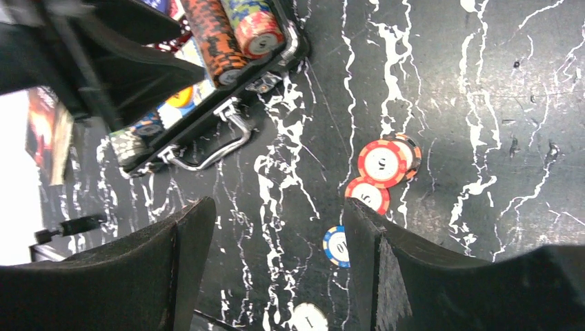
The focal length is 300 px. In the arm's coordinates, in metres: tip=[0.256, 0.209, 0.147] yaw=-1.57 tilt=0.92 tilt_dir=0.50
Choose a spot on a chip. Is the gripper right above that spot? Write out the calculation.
Chip: at (383, 169)
Where the gripper would land: (359, 176)
Error right in the image ~ 0.020 m
Error up in the image ~ 0.007 m
Image right, in the arm's axes = (cos(yaw), sin(yaw)) = (cos(-1.57), sin(-1.57)) = (0.001, -1.000)
Image up, in the arm's axes = (-sin(yaw), cos(yaw)) = (1.000, 0.001)
Move = error right * image right + error up * image up = 0.020 * (0.001, -1.000) + 0.007 * (1.000, 0.001) = (0.007, -0.020) m
Goal = tip + move = (0.256, 0.209) + (0.007, -0.020) = (0.263, 0.189) m
Distance to move = sqrt(0.007**2 + (-0.020)**2) = 0.021 m
Lined up (within 0.02 m)? 0.021 >= 0.02, so no
